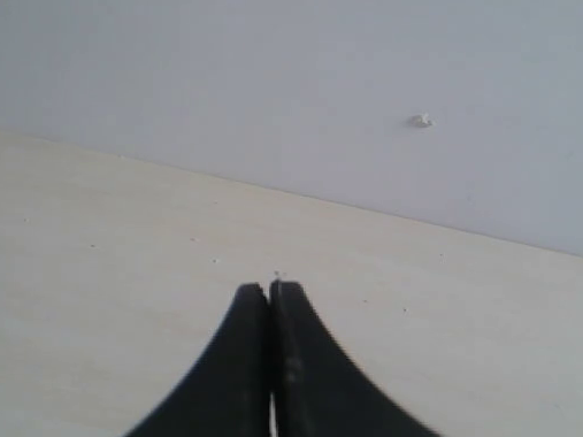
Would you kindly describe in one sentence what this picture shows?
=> A dark gripper points over a mostly bare, pale tan surface with a few tiny specks, with a plain pale grey wall behind it bearing a small whitish spot.
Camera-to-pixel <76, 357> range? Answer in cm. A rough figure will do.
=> The image puts pixel <76, 357> at a depth of 39 cm.
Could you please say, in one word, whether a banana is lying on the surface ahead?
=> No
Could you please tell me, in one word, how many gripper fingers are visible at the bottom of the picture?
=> Two
